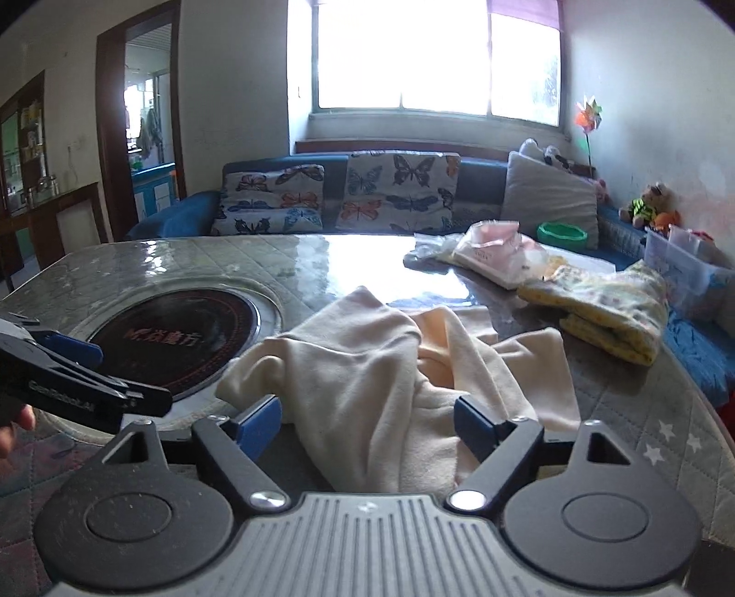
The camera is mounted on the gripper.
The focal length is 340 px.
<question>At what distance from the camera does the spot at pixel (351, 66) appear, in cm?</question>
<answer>216.5 centimetres</answer>
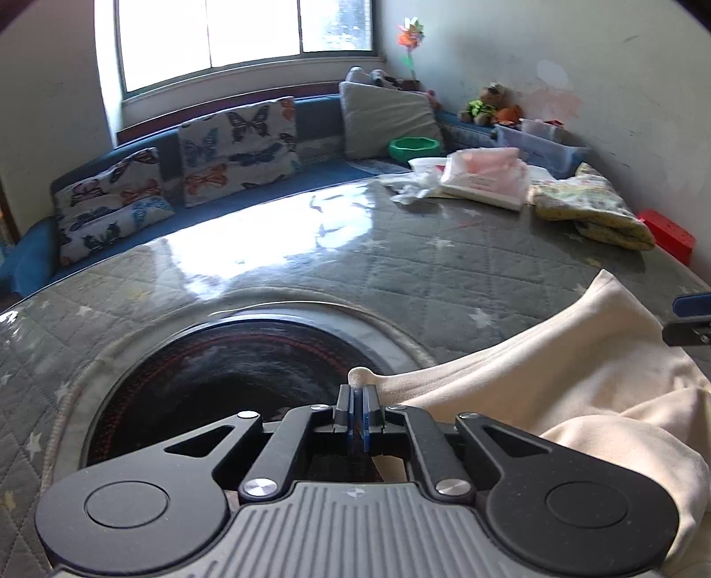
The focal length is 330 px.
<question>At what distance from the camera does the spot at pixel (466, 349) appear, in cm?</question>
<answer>22.7 centimetres</answer>
